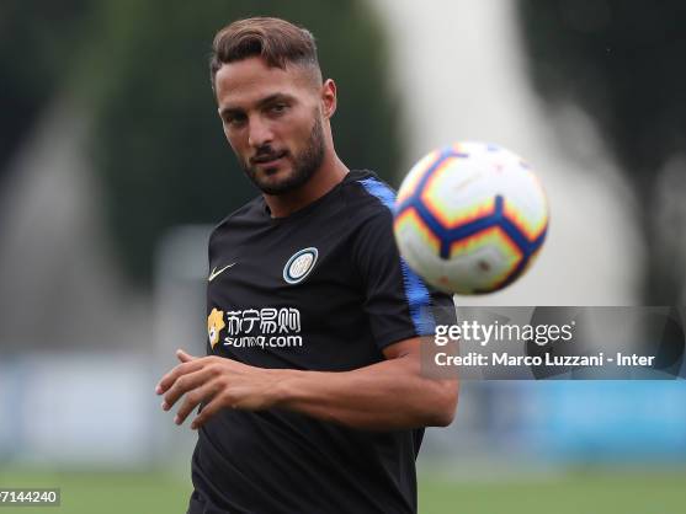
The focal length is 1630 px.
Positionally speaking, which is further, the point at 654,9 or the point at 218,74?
the point at 654,9

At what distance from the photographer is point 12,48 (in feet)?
163

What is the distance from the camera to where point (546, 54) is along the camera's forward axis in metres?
36.8

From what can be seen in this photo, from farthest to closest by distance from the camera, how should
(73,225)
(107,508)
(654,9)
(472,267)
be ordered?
1. (73,225)
2. (654,9)
3. (107,508)
4. (472,267)

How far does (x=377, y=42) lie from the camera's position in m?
39.4

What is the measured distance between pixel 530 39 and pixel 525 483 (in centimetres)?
1771

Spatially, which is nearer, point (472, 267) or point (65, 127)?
point (472, 267)

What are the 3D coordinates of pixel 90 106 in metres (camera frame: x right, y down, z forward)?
(-6.38, -3.81, 41.13)

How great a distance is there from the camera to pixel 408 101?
39.3 m

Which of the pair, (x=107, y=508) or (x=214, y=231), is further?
(x=107, y=508)

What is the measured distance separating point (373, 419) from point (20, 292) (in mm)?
44751

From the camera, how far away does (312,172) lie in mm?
6087

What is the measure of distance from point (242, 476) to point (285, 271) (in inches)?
30.2

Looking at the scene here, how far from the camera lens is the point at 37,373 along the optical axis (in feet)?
83.0

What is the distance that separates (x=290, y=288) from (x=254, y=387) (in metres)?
0.57

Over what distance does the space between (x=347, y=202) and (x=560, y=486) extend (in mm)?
15089

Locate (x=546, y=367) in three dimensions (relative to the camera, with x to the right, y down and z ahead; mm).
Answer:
(936, 507, 7483)

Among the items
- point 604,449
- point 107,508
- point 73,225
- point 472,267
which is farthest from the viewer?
point 73,225

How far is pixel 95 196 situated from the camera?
41.8 metres

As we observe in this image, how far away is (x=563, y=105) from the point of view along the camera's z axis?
36.7 m

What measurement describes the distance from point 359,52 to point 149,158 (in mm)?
5702

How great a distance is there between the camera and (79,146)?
141 ft

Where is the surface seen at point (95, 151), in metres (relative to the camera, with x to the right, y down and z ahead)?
(-6.18, -2.63, 40.63)
